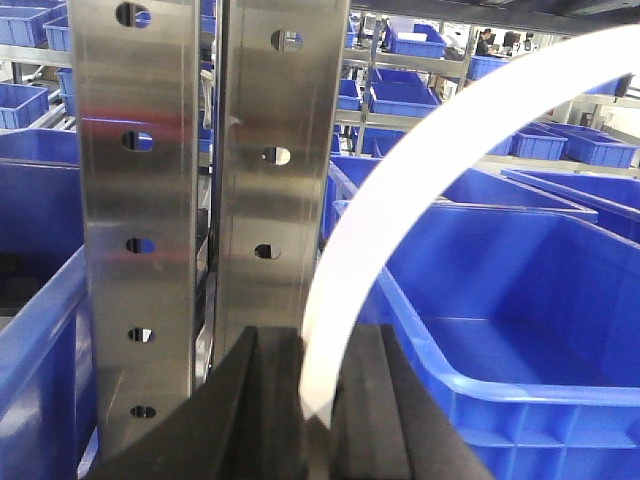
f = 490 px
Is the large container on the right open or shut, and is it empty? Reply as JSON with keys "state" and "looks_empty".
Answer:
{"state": "open", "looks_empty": true}
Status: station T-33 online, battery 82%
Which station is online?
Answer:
T-33
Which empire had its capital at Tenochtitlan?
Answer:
The Aztec Empire
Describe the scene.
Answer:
A dark gripper holds a curved white object that sweeps up to the right, in front of metal uprights. Large blue containers sit on both sides. Behind them are shelves stacked with more blue crates, and a person is partly visible in the far background.
Give the depth of the point near (400,191) relative to the camera. In cm, please.
Answer:
approximately 9.6 centimetres
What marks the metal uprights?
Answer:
A vertical row of holes
